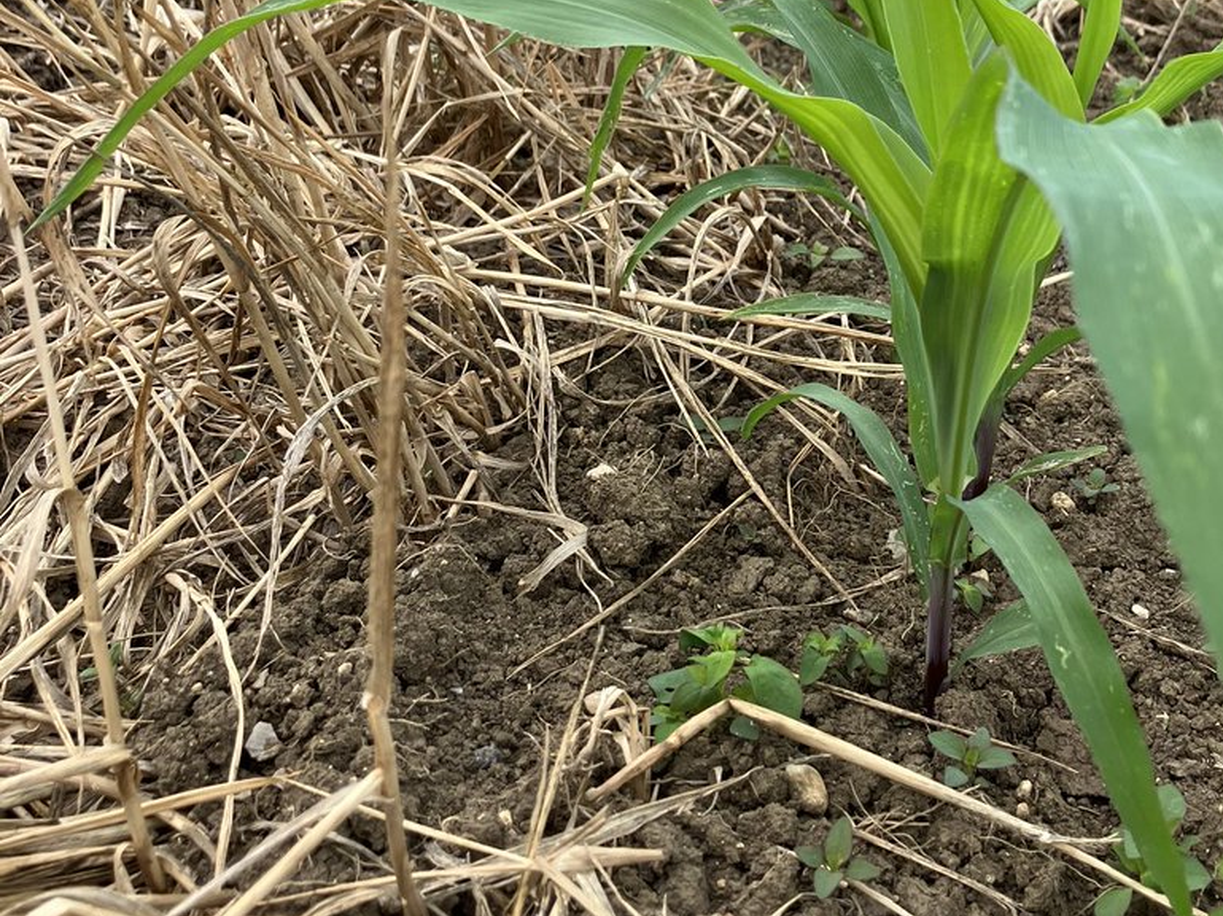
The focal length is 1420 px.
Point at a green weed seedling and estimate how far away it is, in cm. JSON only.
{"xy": [719, 681], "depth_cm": 54.8}
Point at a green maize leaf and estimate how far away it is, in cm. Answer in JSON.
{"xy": [574, 26], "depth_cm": 45.1}
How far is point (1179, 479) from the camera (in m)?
0.278
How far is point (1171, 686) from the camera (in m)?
0.583
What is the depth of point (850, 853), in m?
0.508
